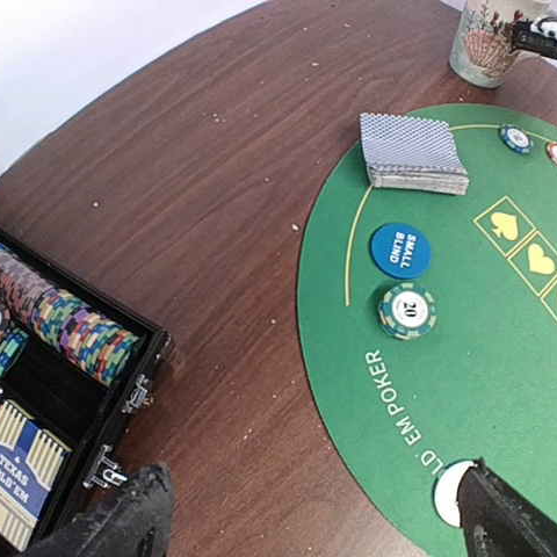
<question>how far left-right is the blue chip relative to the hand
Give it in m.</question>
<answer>0.064 right</answer>
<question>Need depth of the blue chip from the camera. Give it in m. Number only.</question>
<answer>0.299</answer>
